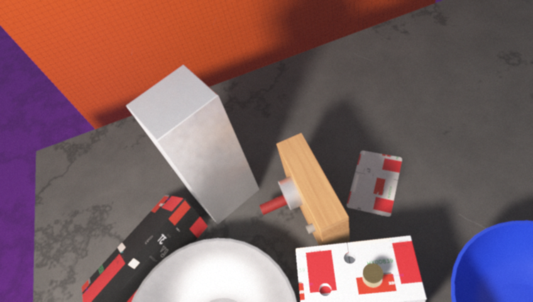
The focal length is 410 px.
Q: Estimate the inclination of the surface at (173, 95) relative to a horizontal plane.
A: 0°
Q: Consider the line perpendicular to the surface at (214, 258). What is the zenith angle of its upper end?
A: 48°
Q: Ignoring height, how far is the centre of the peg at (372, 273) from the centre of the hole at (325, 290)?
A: 0.047m
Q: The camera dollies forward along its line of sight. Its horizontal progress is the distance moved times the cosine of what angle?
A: 56°
